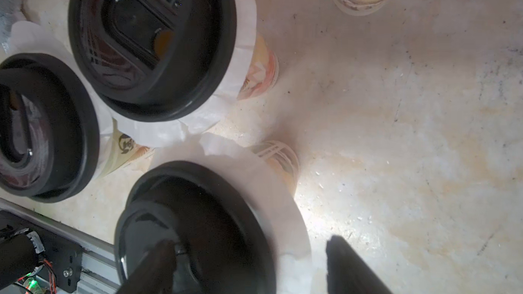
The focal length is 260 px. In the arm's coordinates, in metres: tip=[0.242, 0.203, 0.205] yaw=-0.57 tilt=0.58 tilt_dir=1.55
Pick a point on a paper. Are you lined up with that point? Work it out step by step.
Paper: pixel (295, 246)
Spot straight below the gripper: (262, 239)
Gap right in the image ≈ 0.014 m
Gap up in the image ≈ -0.004 m
Image right, in the arm's axes = (cos(yaw), sin(yaw)) = (cos(-0.57), sin(-0.57)) = (0.842, -0.540)
Image up, in the arm's axes = (-sin(yaw), cos(yaw)) = (0.540, 0.842)
Move = gap right * image right + gap up * image up = 0.014 * (0.842, -0.540) + (-0.004) * (0.540, 0.842) = (0.010, -0.011) m
Target = tip + move = (0.242, 0.203) + (0.010, -0.011) = (0.252, 0.192) m
Distance to move = sqrt(0.010^2 + (-0.011)^2) = 0.015 m
Lined up (within 0.02 m)? 0.015 < 0.02, so yes
